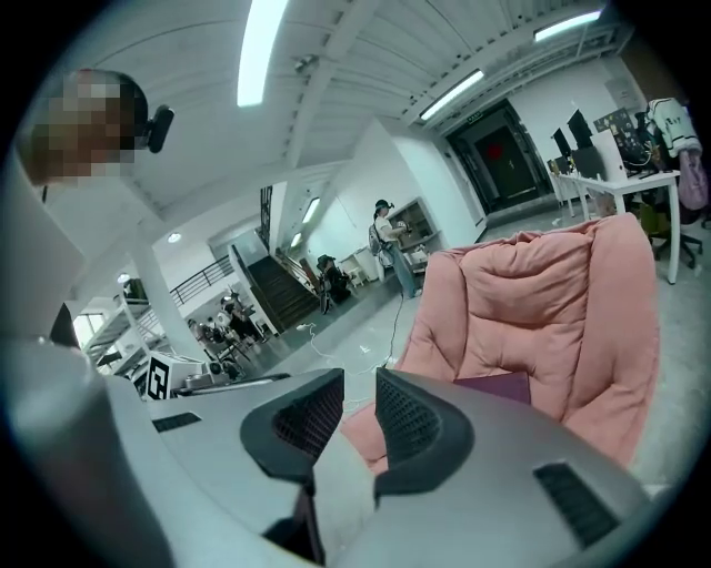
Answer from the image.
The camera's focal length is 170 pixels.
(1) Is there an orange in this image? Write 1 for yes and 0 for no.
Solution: 0
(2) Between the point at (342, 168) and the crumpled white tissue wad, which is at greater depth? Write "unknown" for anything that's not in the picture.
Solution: unknown
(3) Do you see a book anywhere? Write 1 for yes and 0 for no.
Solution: 1
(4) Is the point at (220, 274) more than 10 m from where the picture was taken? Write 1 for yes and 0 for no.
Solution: 0
